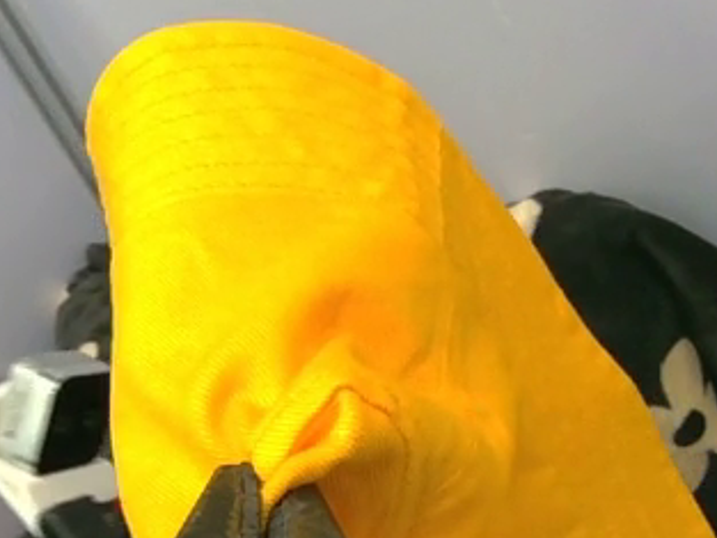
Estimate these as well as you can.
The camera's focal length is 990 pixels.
Now determine: the spot at pixel (83, 62) or the spot at pixel (308, 516), which is farther from the camera? The spot at pixel (83, 62)
Now determine: the spot at pixel (314, 69) or the spot at pixel (44, 42), which is farther from the camera? The spot at pixel (44, 42)
I need the actual distance from the spot at pixel (566, 468) to the spot at pixel (145, 211), not the on-screen one. Answer in centimeters. Spell it out. Nine centimetres
What's the depth of the spot at pixel (145, 211) in this frame (centimeters)? Spell it out. Nineteen centimetres
What distance separates the spot at pixel (582, 536) from the camera (centimeters)? Spell it out. Nineteen centimetres
